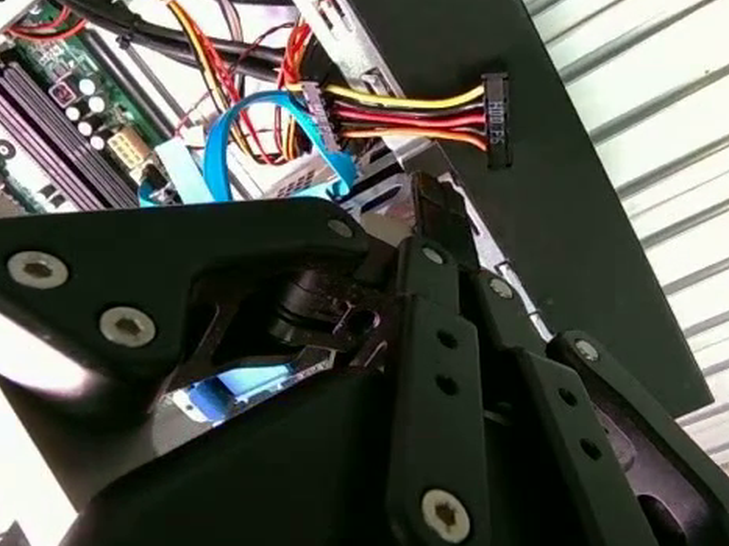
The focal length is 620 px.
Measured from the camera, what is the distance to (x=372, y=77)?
16.2cm

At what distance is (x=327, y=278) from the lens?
113mm

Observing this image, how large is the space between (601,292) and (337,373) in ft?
0.413

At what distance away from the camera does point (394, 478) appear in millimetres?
66

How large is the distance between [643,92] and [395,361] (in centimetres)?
30.0

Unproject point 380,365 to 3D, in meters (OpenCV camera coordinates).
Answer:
(0.002, 0.014, 0.094)

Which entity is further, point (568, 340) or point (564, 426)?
point (568, 340)

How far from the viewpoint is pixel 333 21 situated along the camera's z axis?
155 millimetres

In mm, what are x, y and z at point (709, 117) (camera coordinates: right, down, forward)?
(190, -85, 329)

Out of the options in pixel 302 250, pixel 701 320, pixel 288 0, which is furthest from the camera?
pixel 701 320

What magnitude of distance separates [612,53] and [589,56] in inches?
0.48

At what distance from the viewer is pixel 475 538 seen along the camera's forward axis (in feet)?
0.211

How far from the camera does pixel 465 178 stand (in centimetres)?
17.1

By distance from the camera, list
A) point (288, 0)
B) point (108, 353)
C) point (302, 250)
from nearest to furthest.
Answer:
point (108, 353)
point (302, 250)
point (288, 0)

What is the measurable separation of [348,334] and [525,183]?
7.9cm

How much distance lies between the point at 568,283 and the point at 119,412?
14.6 cm

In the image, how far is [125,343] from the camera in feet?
0.241

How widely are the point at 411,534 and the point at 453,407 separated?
2.2cm

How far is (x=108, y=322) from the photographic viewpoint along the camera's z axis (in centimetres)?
7.5

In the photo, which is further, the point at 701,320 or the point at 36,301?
the point at 701,320

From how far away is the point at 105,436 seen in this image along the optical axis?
7.5 cm

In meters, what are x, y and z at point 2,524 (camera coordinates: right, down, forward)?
(-0.242, 0.169, 0.422)

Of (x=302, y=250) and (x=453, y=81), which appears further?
(x=453, y=81)
